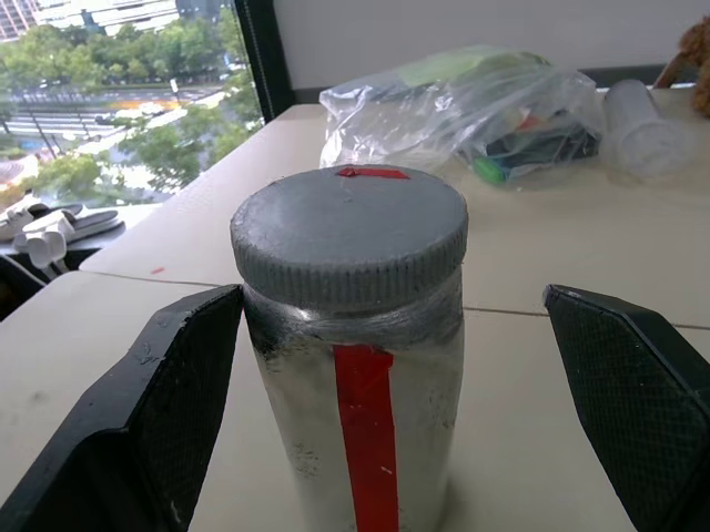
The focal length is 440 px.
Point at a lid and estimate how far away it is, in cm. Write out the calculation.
Location: (341, 237)
Edge pixels: (232, 242), (466, 233)
Span in the image = √((466 − 232)² + (242 − 233)²) = 234 px
Actual span ≈ 4.3 cm
Distance = focal length × actual span / span in the image = 440 × 4.3 / 234 = 8.1 cm
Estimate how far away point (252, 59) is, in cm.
70.3
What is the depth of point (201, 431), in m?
0.078
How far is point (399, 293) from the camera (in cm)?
7.4
